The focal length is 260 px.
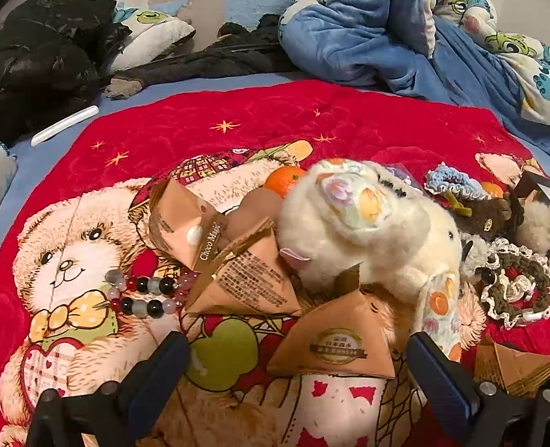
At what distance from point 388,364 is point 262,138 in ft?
0.787

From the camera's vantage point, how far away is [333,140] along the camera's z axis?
0.272 m

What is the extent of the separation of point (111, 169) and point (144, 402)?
22.5cm

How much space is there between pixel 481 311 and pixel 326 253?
12.8cm

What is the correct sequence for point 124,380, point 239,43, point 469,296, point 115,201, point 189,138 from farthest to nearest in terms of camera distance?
point 239,43 → point 189,138 → point 115,201 → point 469,296 → point 124,380

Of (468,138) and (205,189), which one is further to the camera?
(468,138)

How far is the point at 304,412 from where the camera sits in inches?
3.35

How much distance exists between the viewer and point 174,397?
88 millimetres

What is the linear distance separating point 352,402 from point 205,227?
117 mm

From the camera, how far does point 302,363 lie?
90 mm

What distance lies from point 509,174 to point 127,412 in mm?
484

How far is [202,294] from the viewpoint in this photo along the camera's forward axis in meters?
0.107

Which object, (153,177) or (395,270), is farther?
(153,177)

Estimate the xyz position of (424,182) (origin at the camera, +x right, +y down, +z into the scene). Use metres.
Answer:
(0.146, -0.045, 0.221)

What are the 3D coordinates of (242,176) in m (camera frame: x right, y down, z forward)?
(-0.027, -0.038, 0.206)

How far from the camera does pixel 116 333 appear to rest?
10.7cm

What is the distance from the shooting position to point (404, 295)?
0.108 meters

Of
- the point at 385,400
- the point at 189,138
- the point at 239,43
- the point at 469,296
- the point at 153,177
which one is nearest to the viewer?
the point at 385,400

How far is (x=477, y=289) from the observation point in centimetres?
13.3

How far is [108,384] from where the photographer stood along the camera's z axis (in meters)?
0.060

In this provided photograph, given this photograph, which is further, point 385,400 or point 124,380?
point 385,400

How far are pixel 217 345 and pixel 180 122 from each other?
26.9cm

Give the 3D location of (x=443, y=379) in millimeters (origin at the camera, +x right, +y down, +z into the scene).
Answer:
(56, 51, 60)
